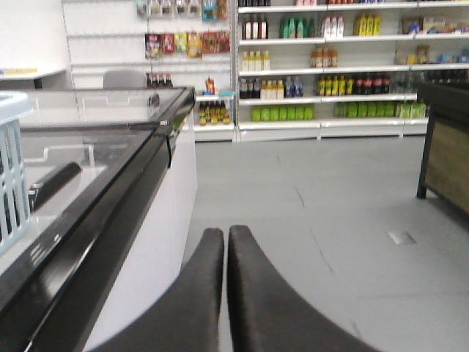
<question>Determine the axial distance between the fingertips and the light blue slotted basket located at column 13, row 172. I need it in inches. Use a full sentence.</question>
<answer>Projected onto the approach axis, the distance from the fingertips to the light blue slotted basket located at column 13, row 172 comes to 9.8in.</answer>
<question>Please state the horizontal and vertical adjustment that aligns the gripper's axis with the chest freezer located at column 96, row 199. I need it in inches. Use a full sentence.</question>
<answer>The sideways and vertical offset from the gripper's axis to the chest freezer located at column 96, row 199 is 7.0in to the left and 6.6in down.</answer>
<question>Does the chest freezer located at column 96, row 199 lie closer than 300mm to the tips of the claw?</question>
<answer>Nope</answer>
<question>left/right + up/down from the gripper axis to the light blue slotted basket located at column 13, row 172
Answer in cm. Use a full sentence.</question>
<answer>To center the light blue slotted basket located at column 13, row 172 on the tool axis, the gripper moves 21.5cm to the left and 7.9cm down.</answer>
